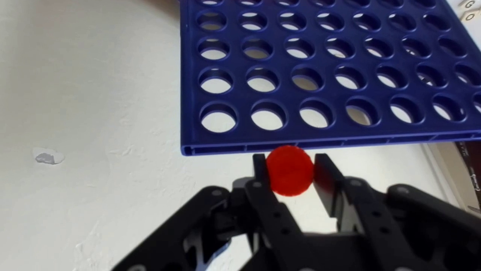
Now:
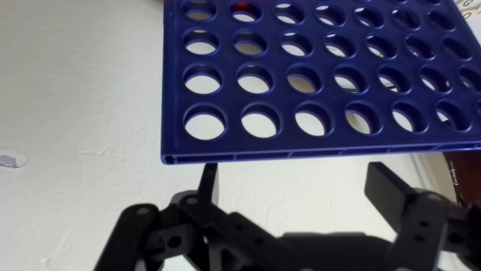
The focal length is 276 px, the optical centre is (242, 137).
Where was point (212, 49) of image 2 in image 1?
[224, 55]
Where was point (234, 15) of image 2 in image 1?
[243, 25]
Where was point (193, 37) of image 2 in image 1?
[206, 45]
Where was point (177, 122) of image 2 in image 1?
[194, 117]
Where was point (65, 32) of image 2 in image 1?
[93, 47]
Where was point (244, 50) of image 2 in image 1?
[252, 55]
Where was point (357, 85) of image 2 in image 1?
[357, 83]
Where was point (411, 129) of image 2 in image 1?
[409, 121]
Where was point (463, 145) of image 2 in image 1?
[460, 135]
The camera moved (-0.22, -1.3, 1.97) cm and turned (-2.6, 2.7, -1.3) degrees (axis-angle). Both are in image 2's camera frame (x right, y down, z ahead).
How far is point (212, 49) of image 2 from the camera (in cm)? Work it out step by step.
Match in image 1: (224, 55)
Lens distortion: small
Without the rotation = (224, 55) rotated by (2.6, -2.7, 1.3) degrees = (213, 40)
Parallax in y = 40 − 49 = -9 px, too small to triangulate
Depth by eye ≈ 20.0 cm
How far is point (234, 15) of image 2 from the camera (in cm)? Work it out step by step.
Match in image 1: (243, 25)
Lens distortion: small
Without the rotation = (243, 25) rotated by (2.6, -2.7, 1.3) degrees = (233, 10)
Parallax in y = 10 − 15 = -5 px, too small to triangulate
Depth by eye ≈ 21.3 cm
